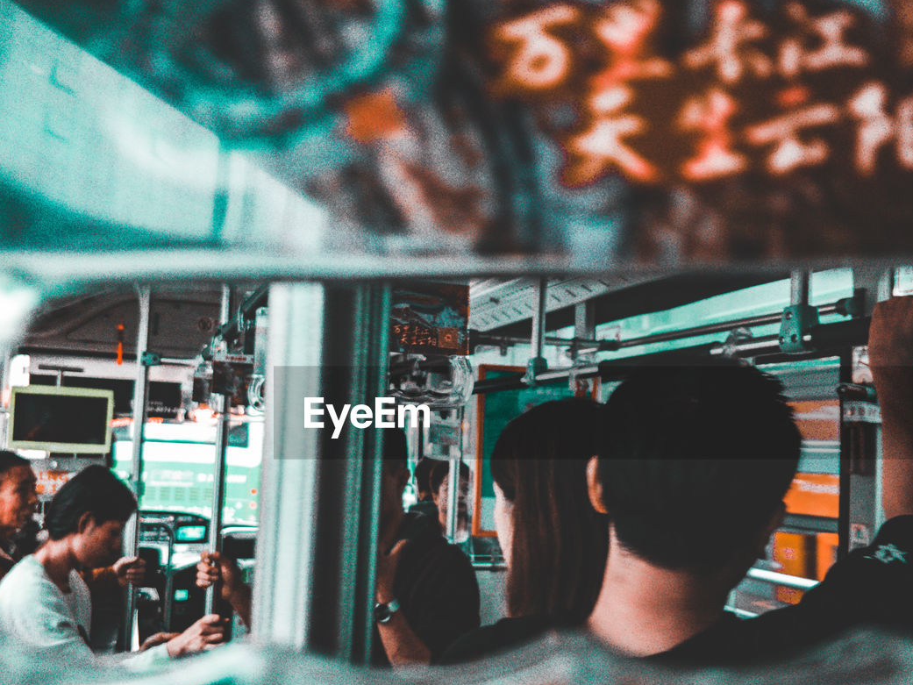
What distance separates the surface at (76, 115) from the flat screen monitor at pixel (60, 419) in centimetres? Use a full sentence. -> A string stretched from the surface at (76, 115) to the flat screen monitor at pixel (60, 419) would measure 331.0 cm.
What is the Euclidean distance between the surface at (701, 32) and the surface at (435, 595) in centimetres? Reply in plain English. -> Straight-line distance, the surface at (701, 32) to the surface at (435, 595): 202.5 cm.
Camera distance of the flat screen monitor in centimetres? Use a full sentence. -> The camera is separated from the flat screen monitor by 393.4 cm.
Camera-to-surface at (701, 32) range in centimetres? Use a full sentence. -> The distance from the camera to the surface at (701, 32) is 86.7 cm.
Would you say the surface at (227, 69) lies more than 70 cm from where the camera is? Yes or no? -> yes
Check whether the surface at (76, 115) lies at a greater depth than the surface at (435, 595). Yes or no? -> no
